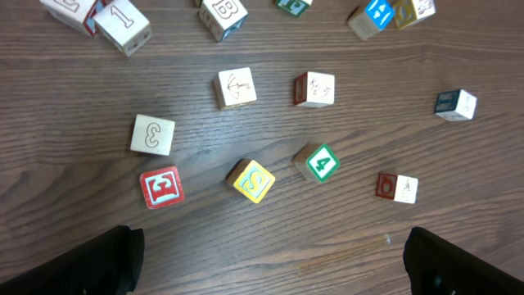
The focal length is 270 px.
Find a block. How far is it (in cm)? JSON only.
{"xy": [153, 130], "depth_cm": 21.7}
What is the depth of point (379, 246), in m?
0.327
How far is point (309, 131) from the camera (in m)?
0.295
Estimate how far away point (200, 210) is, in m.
0.258
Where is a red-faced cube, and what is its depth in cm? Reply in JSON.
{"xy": [160, 184], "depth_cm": 21.9}
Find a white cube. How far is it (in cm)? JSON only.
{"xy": [313, 83], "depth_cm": 26.3}
